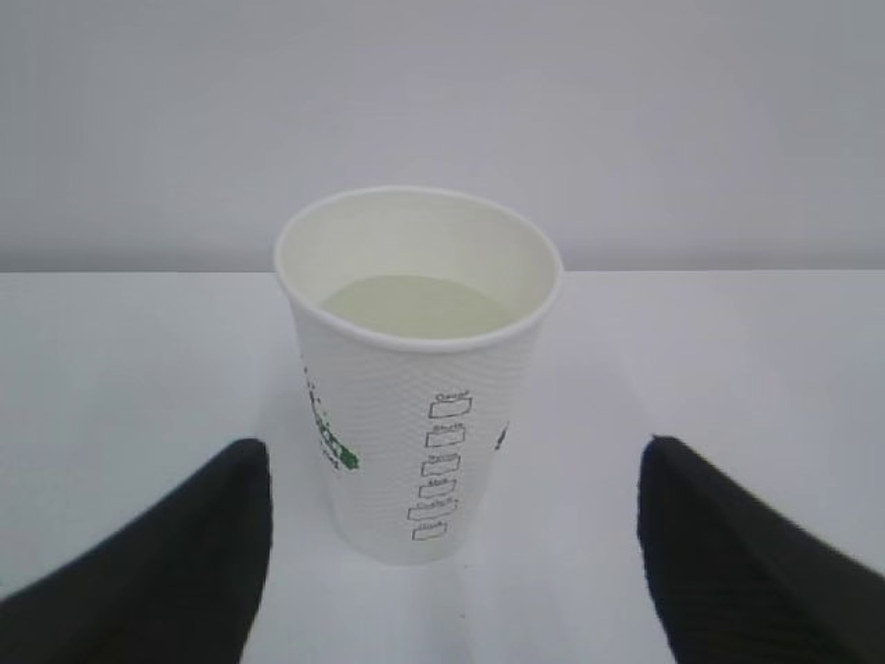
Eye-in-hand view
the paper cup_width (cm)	6.9
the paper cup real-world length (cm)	11.7
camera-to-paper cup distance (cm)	17.7
